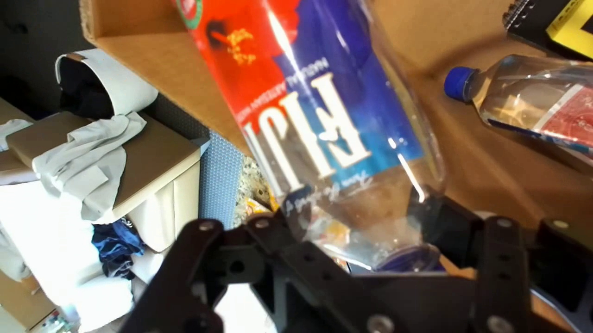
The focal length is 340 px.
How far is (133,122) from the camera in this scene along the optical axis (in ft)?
6.621

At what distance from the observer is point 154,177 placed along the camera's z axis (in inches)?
73.37

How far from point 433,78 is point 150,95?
204.8 centimetres

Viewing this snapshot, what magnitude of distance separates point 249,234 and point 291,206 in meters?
0.019

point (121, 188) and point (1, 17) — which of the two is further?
point (1, 17)

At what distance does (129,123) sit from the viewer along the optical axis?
1993mm

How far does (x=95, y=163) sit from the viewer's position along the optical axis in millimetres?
1737

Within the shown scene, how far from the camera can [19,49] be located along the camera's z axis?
2.381 meters

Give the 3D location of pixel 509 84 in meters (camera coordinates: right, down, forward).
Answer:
(0.183, -0.072, 0.296)

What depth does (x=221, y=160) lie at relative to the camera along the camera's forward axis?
220.3 cm

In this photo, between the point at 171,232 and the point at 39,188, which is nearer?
the point at 39,188

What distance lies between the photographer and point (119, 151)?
1.866 m

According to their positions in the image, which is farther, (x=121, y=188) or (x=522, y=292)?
(x=121, y=188)

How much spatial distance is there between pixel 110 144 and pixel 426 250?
202.9 centimetres

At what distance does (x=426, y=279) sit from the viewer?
0.314ft

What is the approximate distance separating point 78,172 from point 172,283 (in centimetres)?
185.3

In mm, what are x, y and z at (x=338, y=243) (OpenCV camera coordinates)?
(15, 29, 127)
